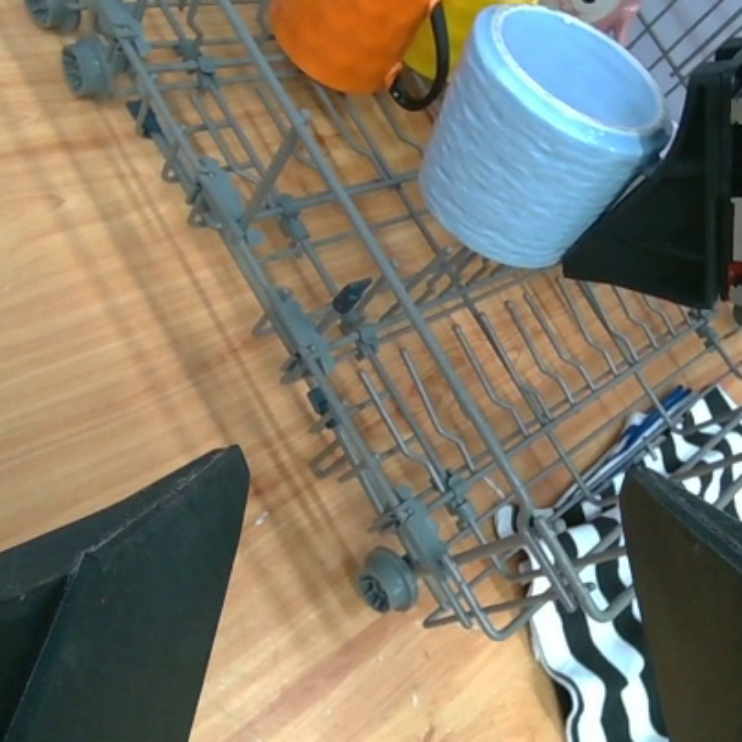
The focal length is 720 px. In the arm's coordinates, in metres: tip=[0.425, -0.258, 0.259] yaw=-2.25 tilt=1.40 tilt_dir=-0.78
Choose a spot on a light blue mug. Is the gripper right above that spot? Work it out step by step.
Light blue mug: at (552, 121)
Going straight down, the gripper lands at: (179, 633)
Gap right in the picture ≈ 0.069 m
Gap up in the picture ≈ 0.175 m
Picture right, in the arm's axes = (cos(yaw), sin(yaw)) = (cos(-2.25), sin(-2.25)) = (-0.628, -0.778)
Picture up, in the arm's axes = (-sin(yaw), cos(yaw)) = (0.778, -0.628)
Move = gap right × picture right + gap up × picture up = 0.069 × (-0.628, -0.778) + 0.175 × (0.778, -0.628) = (0.093, -0.164) m
Goal = tip + move = (0.425, -0.258) + (0.093, -0.164) = (0.518, -0.422) m
Length of the move = √(0.093² + (-0.164)²) = 0.189 m
Lined up (within 0.02 m)? 0.189 ≥ 0.02, so no
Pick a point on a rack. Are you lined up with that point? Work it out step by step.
Rack: at (499, 369)
Going straight down, the gripper lands at: (179, 633)
Gap right in the picture ≈ 0.183 m
Gap up in the picture ≈ 0.195 m
Picture right, in the arm's axes = (cos(yaw), sin(yaw)) = (cos(-2.25), sin(-2.25)) = (-0.628, -0.778)
Picture up, in the arm's axes = (-sin(yaw), cos(yaw)) = (0.778, -0.628)
Move = gap right × picture right + gap up × picture up = 0.183 × (-0.628, -0.778) + 0.195 × (0.778, -0.628) = (0.037, -0.265) m
Goal = tip + move = (0.425, -0.258) + (0.037, -0.265) = (0.462, -0.523) m
Length of the move = √(0.037² + (-0.265)²) = 0.268 m
Lined up (within 0.02 m)? 0.268 ≥ 0.02, so no
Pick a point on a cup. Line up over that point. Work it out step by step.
Cup: at (352, 2)
Going straight down, the gripper lands at: (179, 633)
Gap right in the picture ≈ 0.009 m
Gap up in the picture ≈ 0.328 m
Picture right, in the arm's axes = (cos(yaw), sin(yaw)) = (cos(-2.25), sin(-2.25)) = (-0.628, -0.778)
Picture up, in the arm's axes = (-sin(yaw), cos(yaw)) = (0.778, -0.628)
Move = gap right × picture right + gap up × picture up = 0.009 × (-0.628, -0.778) + 0.328 × (0.778, -0.628) = (0.250, -0.213) m
Goal = tip + move = (0.425, -0.258) + (0.250, -0.213) = (0.675, -0.471) m
Length of the move = √(0.250² + (-0.213)²) = 0.328 m
Lined up to begin with (within 0.02 m)? 0.328 ≥ 0.02, so no
